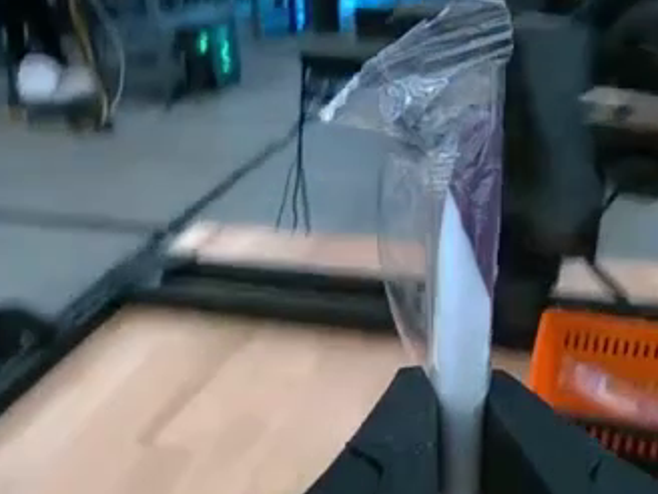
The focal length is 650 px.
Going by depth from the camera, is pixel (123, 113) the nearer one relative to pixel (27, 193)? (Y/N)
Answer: N
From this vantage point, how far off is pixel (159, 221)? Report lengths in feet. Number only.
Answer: 9.6
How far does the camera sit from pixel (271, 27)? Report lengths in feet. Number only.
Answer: 17.8
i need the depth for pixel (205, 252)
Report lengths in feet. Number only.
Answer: 2.3
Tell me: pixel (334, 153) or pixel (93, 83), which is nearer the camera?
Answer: pixel (334, 153)
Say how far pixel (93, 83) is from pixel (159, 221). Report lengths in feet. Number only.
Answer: 5.9
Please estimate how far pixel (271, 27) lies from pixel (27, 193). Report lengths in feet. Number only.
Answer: 9.1
